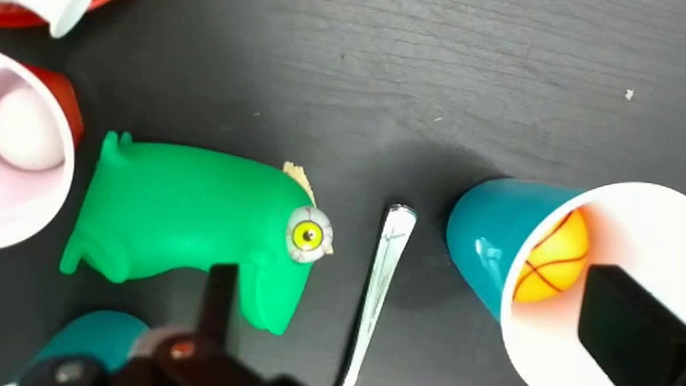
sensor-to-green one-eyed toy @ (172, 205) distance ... 28.3 centimetres
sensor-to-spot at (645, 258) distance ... 30.5 centimetres
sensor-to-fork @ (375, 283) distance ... 36.7 centimetres
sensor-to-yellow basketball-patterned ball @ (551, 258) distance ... 32.1 centimetres
